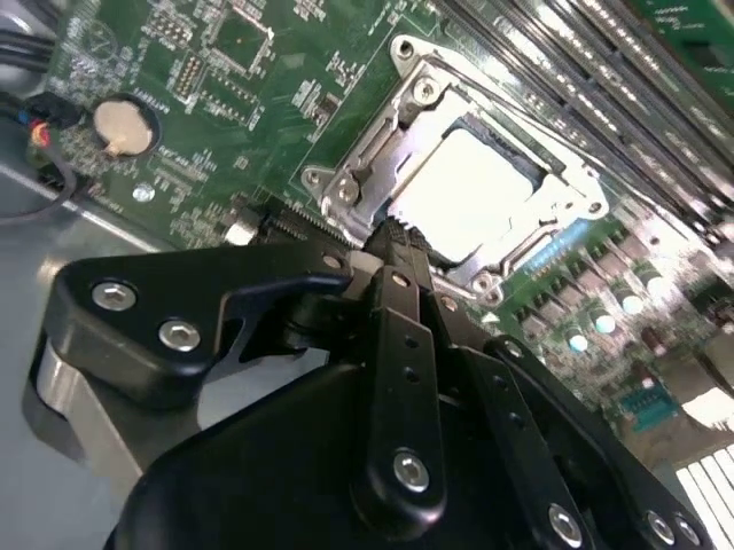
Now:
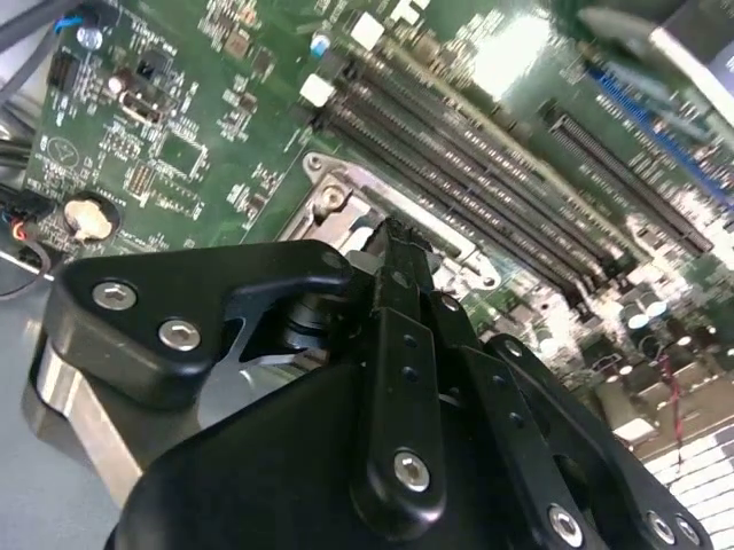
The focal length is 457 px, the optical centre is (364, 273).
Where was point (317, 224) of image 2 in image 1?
[402, 129]
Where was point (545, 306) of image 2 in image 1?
[655, 240]
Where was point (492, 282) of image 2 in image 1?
[599, 208]
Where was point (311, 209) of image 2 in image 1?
[397, 108]
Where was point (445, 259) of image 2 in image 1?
[549, 175]
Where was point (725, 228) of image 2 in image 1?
out of view
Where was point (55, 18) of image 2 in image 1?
out of view
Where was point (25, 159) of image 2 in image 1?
[46, 59]
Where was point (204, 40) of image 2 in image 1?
out of view
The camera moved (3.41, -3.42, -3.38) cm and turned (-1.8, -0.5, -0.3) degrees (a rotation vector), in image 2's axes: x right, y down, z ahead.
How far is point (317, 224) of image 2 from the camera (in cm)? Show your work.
Match in image 1: (402, 129)
Lens distortion: small
With the camera's turn undone = (402, 129) rotated by (1.8, 0.5, 0.3) degrees = (407, 113)
Disparity in y = 113 - 224 = -111 px
Pixels from centre = 113 - 273 = -160 px
Depth = (focal length * move down - pixels from centre * move ahead) / disparity = (457 * (-3.42) - (-160) * (-3.38)) / (-111) = (-1562.94 - 540.8) / (-111) = -2103.74 / (-111) = 19.0 cm
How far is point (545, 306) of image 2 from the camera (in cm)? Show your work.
Match in image 1: (655, 240)
Lens distortion: small
With the camera's turn undone = (655, 240) rotated by (1.8, 0.5, 0.3) degrees = (662, 227)
Disparity in x = 662 - 545 = 117 px
Pixels from centre = 662 - 364 = 298 px
Depth = (focal length * move right - pixels from centre * move ahead) / disparity = (457 * 3.41 - 298 * (-3.38)) / 117 = (1558.37 - (-1007.24)) / 117 = 2565.61 / 117 = 21.9 cm
